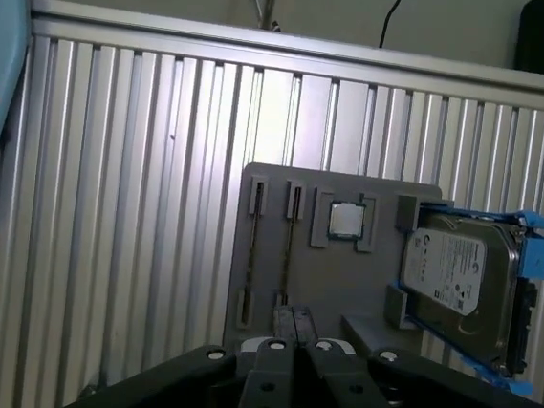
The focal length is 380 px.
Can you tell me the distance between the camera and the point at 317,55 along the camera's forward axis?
14.89 inches

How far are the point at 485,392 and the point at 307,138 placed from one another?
0.313 metres

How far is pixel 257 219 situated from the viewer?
0.369 meters

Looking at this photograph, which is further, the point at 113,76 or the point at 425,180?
the point at 425,180

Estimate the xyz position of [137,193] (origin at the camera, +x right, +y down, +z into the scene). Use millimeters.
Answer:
(-132, -10, 368)

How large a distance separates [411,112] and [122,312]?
356 millimetres

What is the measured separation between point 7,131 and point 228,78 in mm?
219

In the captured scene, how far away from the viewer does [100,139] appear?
362 mm

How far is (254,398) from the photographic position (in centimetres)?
8.3

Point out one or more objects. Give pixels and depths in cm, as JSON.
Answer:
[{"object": "grey parts holder", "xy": [326, 272], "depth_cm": 38.2}, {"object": "square silver chip", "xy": [345, 219], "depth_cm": 37.0}]

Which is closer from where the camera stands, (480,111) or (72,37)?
(72,37)

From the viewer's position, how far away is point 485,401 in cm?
8.3

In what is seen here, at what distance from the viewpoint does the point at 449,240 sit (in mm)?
312

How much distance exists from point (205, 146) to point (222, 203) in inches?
2.30

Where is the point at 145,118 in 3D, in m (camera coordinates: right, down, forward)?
(-0.123, -0.084, 0.365)

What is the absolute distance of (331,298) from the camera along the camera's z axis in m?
0.384

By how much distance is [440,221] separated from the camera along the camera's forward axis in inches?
12.96
